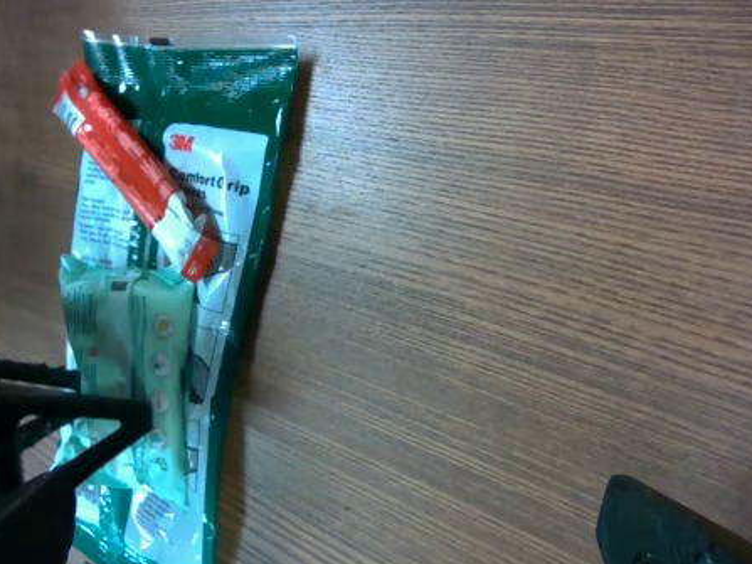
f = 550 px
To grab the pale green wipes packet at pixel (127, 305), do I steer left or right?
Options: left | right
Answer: left
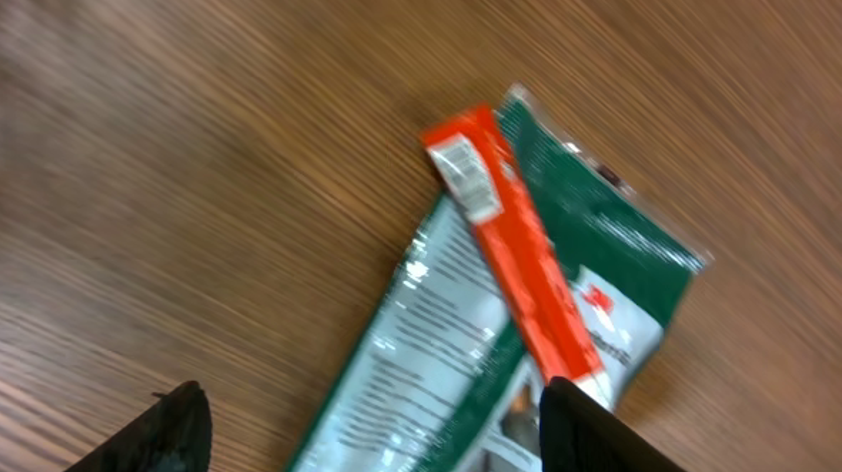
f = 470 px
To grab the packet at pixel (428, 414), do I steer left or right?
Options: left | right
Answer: right
